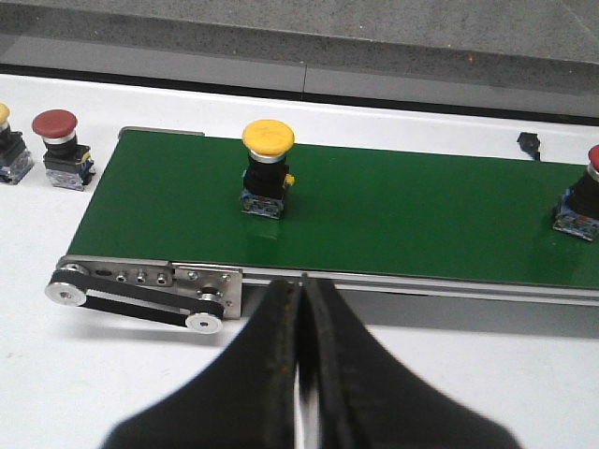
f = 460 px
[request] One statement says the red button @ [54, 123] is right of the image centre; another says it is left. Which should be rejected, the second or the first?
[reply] The first.
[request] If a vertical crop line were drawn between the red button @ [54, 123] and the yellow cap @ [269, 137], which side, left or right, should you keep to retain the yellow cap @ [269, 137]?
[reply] Right.
